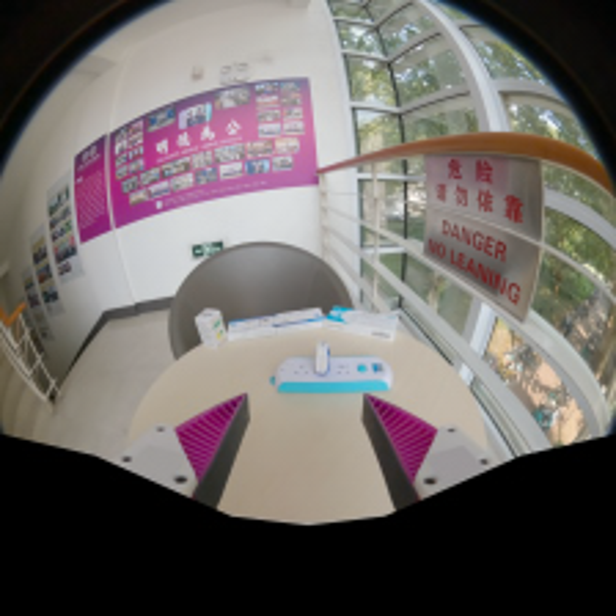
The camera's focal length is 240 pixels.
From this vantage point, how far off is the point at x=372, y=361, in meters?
0.386 meters
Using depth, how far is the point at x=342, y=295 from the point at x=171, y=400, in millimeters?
832 millimeters
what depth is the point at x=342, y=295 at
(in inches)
41.6 inches
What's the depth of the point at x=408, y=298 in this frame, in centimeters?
79.8 centimeters
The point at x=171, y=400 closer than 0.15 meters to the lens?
no
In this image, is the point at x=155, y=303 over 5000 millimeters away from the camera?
no
